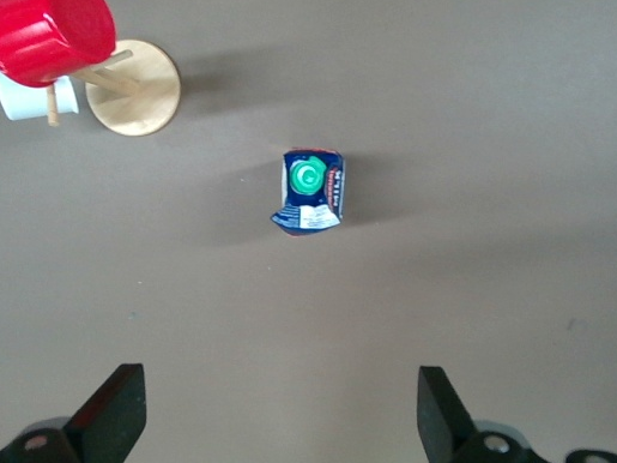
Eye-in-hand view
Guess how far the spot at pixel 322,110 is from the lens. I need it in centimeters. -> Close to 62 centimeters.
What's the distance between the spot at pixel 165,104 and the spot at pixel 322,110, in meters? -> Just about 0.21 meters.
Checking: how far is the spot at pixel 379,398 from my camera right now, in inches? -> It's roughly 27 inches from the lens.
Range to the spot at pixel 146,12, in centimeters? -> Around 60 centimeters.
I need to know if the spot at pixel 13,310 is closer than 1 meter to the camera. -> Yes.
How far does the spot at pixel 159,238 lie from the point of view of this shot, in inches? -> Roughly 26 inches.
